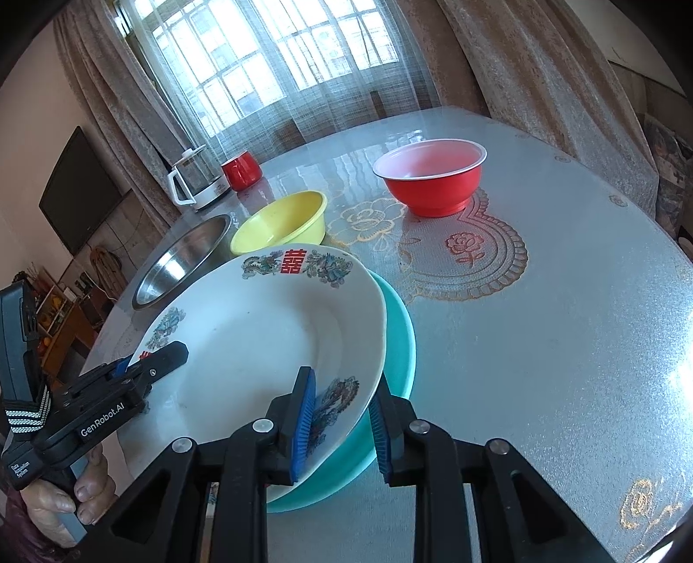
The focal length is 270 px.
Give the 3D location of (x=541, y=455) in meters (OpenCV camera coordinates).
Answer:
(0.098, 0.083, 0.085)

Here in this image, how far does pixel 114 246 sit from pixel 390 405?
206.7cm

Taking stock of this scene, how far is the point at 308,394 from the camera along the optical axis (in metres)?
0.094

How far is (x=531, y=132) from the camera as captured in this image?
0.597m

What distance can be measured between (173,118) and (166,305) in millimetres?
1095

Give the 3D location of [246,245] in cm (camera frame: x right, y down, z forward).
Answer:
(-11.2, -4.2, 28.7)

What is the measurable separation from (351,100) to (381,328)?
1069 mm

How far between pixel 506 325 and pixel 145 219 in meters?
1.751

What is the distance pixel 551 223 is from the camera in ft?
0.627

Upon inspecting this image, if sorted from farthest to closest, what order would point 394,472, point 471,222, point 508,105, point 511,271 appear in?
point 508,105 > point 471,222 > point 511,271 > point 394,472

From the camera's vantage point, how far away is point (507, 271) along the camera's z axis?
175 mm

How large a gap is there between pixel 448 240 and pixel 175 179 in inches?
28.49

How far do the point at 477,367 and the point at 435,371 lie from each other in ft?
0.082

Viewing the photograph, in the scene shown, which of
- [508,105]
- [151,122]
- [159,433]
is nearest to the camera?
[159,433]

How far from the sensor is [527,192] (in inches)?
9.27

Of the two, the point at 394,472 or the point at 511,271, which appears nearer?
the point at 394,472

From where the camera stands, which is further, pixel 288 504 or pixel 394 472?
pixel 288 504

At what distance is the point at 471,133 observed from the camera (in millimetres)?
413

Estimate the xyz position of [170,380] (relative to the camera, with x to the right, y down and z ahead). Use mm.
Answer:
(-132, 72, 160)

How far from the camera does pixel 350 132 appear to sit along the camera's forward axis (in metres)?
0.685

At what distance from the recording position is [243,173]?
59.1 centimetres

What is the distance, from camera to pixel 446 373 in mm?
140
